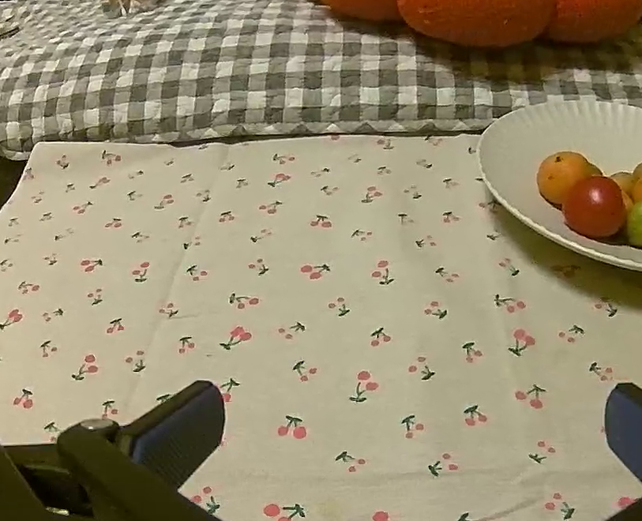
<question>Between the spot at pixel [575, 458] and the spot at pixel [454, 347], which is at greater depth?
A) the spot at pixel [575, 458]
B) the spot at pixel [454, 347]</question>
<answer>B) the spot at pixel [454, 347]</answer>
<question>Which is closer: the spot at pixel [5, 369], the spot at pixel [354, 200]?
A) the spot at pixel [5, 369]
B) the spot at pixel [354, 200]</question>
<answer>A) the spot at pixel [5, 369]</answer>
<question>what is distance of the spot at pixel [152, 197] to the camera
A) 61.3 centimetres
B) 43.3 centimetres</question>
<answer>B) 43.3 centimetres</answer>
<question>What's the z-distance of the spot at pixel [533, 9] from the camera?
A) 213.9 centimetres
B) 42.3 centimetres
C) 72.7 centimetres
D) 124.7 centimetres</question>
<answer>B) 42.3 centimetres</answer>
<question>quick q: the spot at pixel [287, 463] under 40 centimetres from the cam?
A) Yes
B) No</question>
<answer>A) Yes</answer>
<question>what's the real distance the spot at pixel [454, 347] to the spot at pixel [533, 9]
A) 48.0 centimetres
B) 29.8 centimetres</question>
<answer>B) 29.8 centimetres</answer>
